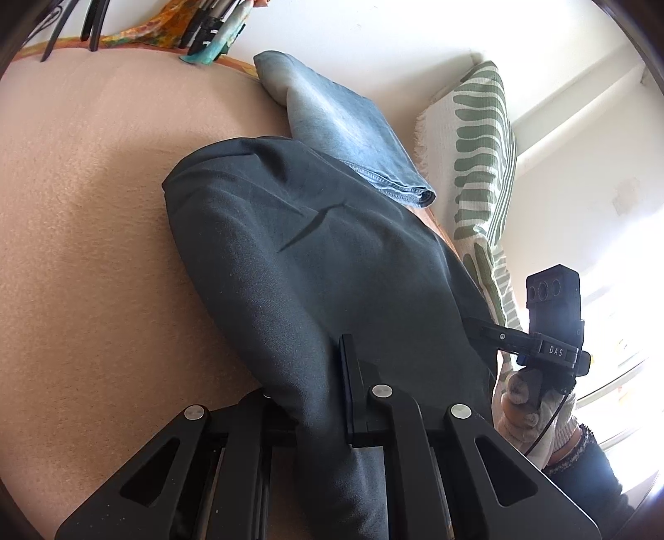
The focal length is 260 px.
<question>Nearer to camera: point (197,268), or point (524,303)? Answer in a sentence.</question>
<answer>It's point (197,268).</answer>
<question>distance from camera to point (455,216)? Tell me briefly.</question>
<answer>Approximately 532 mm.</answer>
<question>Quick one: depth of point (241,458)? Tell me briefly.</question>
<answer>Close to 48 mm.</answer>
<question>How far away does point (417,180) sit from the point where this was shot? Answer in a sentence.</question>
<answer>Its depth is about 329 mm.</answer>
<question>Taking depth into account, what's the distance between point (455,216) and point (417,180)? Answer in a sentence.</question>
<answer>It's about 265 mm.</answer>
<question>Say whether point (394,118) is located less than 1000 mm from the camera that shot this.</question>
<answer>yes</answer>
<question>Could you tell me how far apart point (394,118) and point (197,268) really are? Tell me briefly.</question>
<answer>Just about 681 mm.</answer>
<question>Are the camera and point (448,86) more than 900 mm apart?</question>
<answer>no</answer>
